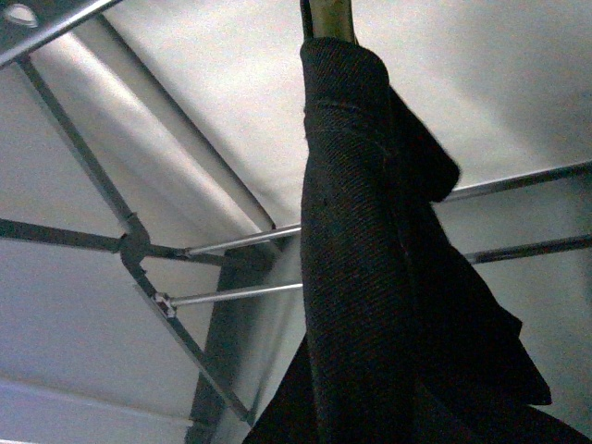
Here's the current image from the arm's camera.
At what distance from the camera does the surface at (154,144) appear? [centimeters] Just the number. 124.8
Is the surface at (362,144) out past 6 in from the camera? No
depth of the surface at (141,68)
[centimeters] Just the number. 111.2
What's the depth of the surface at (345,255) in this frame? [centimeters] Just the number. 7.5
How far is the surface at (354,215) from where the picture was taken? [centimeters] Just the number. 7.7
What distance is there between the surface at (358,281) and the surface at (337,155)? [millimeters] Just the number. 29
